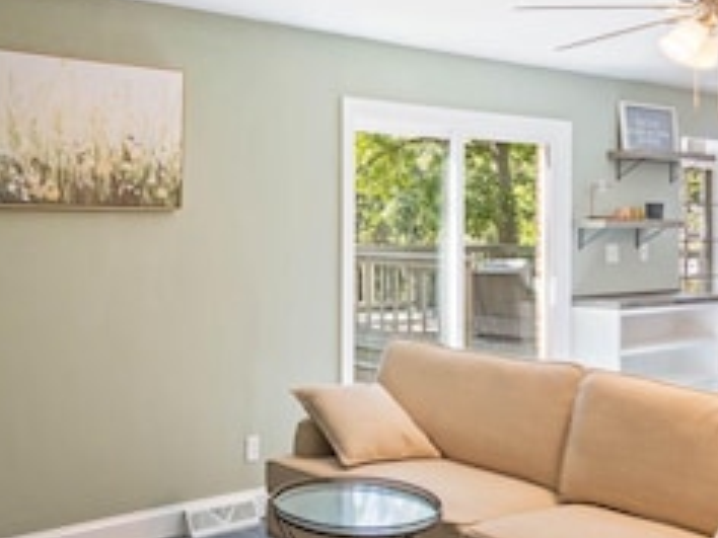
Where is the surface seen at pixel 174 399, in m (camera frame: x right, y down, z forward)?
(-0.83, 0.58, 4.00)

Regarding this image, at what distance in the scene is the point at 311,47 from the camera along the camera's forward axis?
4.49 m

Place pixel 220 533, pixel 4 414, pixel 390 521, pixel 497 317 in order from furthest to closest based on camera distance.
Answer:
pixel 497 317 > pixel 220 533 > pixel 4 414 > pixel 390 521

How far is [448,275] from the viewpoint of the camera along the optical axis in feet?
17.8

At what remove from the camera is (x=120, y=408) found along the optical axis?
150 inches

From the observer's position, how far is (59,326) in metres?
3.60

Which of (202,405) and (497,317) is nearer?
(202,405)

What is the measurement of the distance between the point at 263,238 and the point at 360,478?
146 centimetres

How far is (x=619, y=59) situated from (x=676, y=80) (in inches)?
44.0

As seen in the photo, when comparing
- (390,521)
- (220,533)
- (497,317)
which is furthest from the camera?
(497,317)

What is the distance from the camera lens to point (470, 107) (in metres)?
5.33

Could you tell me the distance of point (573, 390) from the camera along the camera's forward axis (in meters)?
3.49

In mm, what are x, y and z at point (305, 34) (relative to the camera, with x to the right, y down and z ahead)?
(-279, -1160, 4462)

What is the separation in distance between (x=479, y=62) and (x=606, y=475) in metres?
2.87

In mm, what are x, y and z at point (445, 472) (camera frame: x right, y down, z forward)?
(291, 742, 3485)

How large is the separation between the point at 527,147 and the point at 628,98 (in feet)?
3.23

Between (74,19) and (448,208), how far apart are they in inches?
99.6

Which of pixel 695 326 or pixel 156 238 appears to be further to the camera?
pixel 695 326

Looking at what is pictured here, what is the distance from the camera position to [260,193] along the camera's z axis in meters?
4.29

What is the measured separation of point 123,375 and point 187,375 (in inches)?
13.0

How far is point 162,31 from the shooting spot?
12.7 ft

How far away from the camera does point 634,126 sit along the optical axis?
6.35 meters
